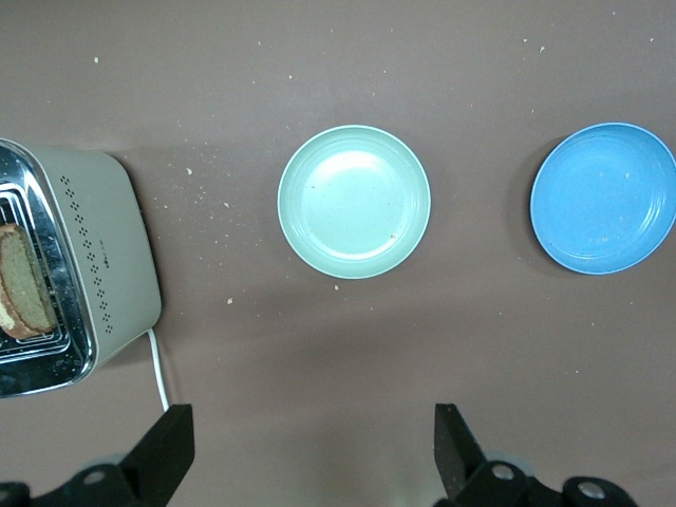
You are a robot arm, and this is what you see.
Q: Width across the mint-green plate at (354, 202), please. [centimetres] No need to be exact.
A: 20
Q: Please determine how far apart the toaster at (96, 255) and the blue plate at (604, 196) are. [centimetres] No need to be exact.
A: 63
